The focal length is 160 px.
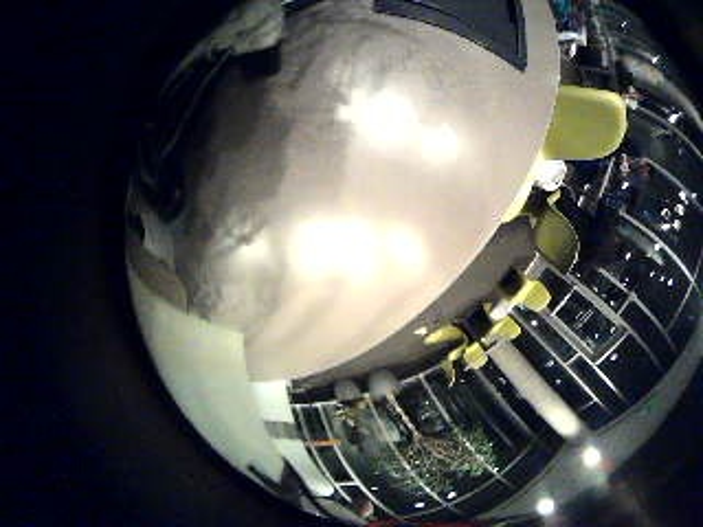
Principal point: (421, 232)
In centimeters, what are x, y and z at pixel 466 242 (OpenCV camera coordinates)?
(4.6, 1.1, 16.5)

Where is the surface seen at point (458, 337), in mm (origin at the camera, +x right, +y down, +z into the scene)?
(556, 1611, 2236)

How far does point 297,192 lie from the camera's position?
2.76 inches

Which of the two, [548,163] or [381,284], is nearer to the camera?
[381,284]

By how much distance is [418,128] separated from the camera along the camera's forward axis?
0.085 meters

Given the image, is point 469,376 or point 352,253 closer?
point 352,253

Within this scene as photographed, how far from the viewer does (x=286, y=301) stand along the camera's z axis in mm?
94

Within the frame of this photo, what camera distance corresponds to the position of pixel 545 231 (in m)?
1.051

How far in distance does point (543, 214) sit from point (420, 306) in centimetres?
125.3

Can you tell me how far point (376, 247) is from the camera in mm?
112

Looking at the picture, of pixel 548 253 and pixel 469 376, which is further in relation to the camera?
pixel 469 376

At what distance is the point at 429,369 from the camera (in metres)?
2.816

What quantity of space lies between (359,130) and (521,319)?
4.122 m

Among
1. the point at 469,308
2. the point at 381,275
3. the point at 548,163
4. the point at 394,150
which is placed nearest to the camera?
the point at 394,150

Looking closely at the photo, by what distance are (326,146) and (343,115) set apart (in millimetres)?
17

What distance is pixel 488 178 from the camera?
13.4 centimetres

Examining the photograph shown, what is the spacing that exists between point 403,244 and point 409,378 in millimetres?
3832

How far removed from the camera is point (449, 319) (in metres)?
2.268

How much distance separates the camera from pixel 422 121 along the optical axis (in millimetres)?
84

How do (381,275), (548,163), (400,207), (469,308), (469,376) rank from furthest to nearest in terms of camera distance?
(469,376) > (469,308) > (548,163) > (381,275) > (400,207)

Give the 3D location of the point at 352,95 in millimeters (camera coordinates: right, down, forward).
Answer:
(-33, -65, 60)

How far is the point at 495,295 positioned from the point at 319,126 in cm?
323.6

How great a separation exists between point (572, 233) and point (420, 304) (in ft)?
3.740
